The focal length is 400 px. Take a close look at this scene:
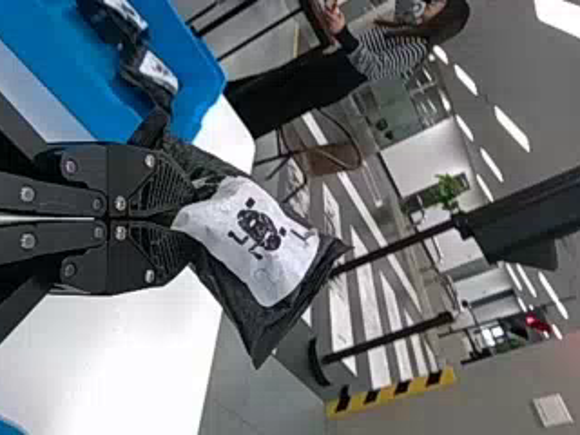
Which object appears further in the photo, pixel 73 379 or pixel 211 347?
pixel 211 347

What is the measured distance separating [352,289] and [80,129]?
3639 mm

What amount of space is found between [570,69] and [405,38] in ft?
8.603

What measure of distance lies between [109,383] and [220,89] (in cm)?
45.2

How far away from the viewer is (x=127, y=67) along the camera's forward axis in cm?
51.7

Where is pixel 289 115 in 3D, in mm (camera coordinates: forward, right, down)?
(2158, -1, -560)

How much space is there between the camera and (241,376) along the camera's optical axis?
180.4 centimetres

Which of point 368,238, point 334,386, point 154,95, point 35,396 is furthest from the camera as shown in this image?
point 368,238

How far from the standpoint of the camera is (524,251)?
1720mm

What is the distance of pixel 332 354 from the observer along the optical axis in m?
2.537

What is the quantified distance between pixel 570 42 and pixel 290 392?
372.1 cm

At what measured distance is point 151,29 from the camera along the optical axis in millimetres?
639

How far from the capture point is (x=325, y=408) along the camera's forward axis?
7.726ft

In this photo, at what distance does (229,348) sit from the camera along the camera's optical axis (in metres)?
1.814

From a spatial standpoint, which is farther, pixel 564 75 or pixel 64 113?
pixel 564 75

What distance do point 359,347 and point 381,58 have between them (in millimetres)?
1709

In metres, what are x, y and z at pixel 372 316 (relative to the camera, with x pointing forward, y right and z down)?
(4.097, 0.874, 1.043)

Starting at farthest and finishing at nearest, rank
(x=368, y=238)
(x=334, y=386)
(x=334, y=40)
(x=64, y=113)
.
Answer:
(x=368, y=238)
(x=334, y=386)
(x=334, y=40)
(x=64, y=113)

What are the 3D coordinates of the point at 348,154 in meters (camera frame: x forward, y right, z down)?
(2.631, 0.401, -0.421)

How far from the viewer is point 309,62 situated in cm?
198.9

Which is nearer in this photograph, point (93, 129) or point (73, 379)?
point (73, 379)

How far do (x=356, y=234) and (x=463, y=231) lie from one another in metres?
3.207

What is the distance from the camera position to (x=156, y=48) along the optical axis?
655mm
